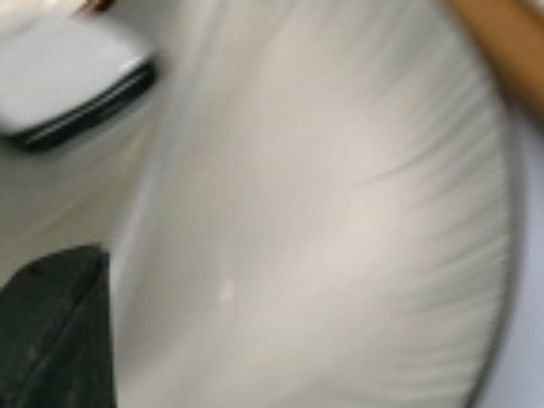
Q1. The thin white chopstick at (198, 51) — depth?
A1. ~7.4 inches

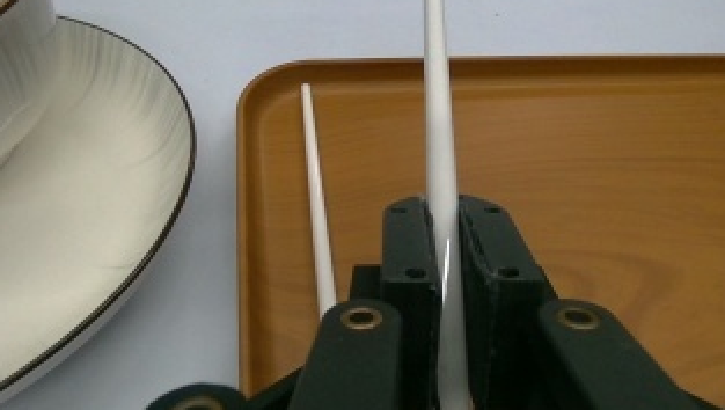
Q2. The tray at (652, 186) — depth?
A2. ~8.4 inches

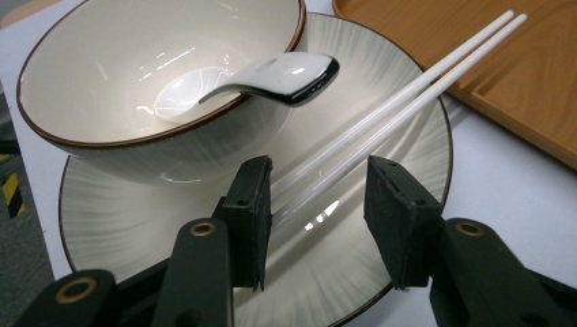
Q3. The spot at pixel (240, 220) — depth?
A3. ~2.8 inches

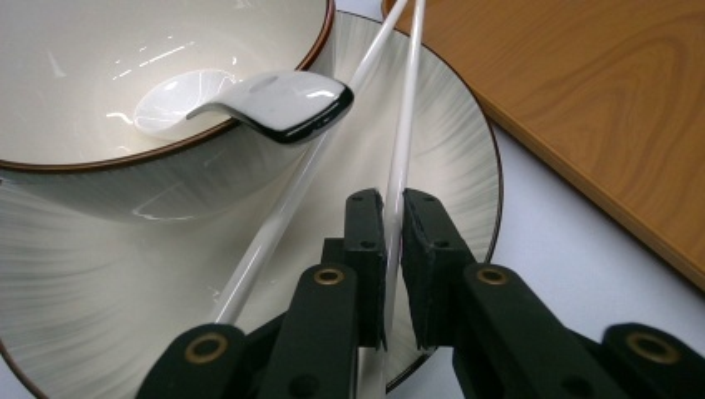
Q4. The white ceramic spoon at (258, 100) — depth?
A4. ~2.7 inches

